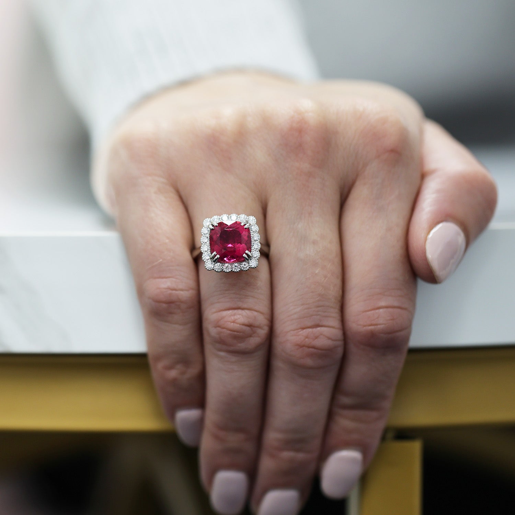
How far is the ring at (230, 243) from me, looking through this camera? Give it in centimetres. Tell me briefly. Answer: The camera depth at the ring at (230, 243) is 14.1 centimeters.
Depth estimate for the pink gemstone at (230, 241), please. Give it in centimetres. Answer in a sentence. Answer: Along the camera's viewing axis, the pink gemstone at (230, 241) is 14.1 centimeters out.
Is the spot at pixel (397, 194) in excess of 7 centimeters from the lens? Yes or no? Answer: yes
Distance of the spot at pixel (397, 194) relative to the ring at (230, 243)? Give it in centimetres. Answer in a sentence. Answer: In the real scene, the ring at (230, 243) and the spot at pixel (397, 194) are separated by 4.7 centimeters, point to point.
